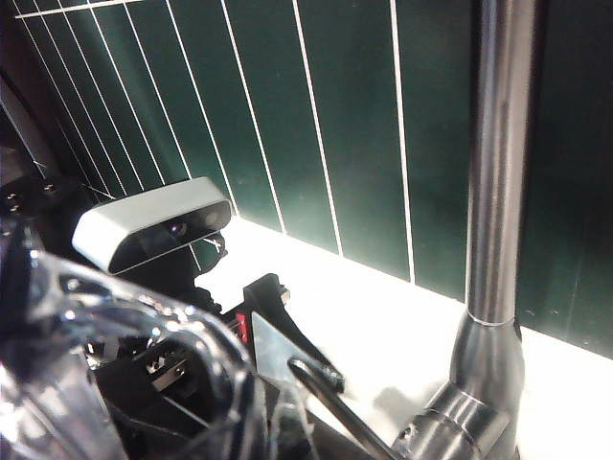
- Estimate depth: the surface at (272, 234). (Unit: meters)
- 0.477 m.
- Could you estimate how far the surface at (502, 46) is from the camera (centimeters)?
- 15.1 cm.
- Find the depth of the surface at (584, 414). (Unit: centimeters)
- 30.8 cm.
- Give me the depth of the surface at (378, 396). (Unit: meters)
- 0.355 m.
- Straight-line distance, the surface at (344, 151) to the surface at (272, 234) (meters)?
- 0.165 m.
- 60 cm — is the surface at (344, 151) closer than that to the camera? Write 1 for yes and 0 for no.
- 1
